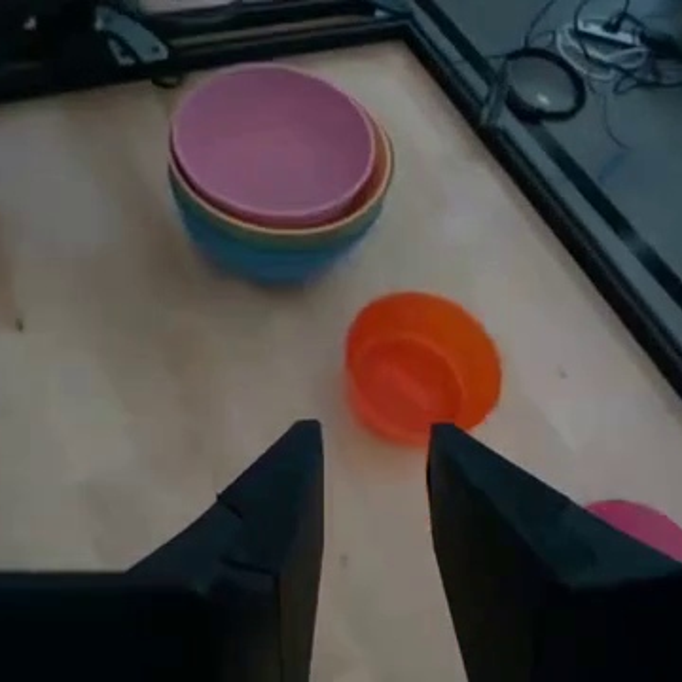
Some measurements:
Seen from the camera, the offset of the pink bowl located at column 271, row 131 from the orange bowl located at column 423, row 360 is 12 cm left, 18 cm up and 2 cm back.
from the camera's view, the blue bowl located at column 262, row 264 is, relative to the orange bowl located at column 423, row 360, on the left.
The pink bowl located at column 271, row 131 is the target; the vertical direction the blue bowl located at column 262, row 264 needs to travel in the image is up.
